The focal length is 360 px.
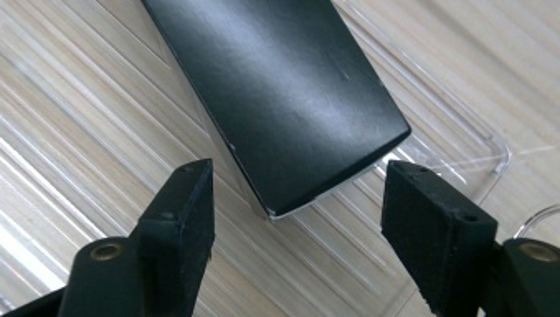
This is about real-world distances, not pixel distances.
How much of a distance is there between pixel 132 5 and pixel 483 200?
0.182 meters

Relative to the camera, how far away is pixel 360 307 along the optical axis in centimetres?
15.2

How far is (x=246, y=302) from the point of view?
0.147m

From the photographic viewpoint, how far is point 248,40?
0.110m

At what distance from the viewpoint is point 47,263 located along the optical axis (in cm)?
14.0

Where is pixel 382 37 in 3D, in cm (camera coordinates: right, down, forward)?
(4.9, -5.8, 17.2)

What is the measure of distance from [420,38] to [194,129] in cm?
11.6

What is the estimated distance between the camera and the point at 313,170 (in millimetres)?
105

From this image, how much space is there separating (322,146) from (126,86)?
0.096 meters

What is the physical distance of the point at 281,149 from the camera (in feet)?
0.344

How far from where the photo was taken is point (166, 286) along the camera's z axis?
7.0cm

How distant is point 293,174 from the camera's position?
0.340 ft

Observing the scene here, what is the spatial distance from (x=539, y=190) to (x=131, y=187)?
0.606 feet

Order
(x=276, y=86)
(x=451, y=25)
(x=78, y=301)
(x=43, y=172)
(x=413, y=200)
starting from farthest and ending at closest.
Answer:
(x=451, y=25), (x=43, y=172), (x=276, y=86), (x=413, y=200), (x=78, y=301)

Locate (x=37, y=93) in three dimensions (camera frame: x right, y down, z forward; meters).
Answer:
(-0.103, -0.028, 0.149)

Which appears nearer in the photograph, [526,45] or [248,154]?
[248,154]

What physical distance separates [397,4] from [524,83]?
7.3 centimetres

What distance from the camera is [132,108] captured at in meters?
0.153

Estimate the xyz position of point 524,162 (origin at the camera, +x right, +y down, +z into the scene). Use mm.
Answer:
(115, 2, 171)

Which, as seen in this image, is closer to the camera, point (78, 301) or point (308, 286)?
point (78, 301)

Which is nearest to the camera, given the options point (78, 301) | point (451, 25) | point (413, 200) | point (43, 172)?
point (78, 301)

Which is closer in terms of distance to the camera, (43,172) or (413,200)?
(413,200)

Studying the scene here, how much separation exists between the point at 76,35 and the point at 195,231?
125mm
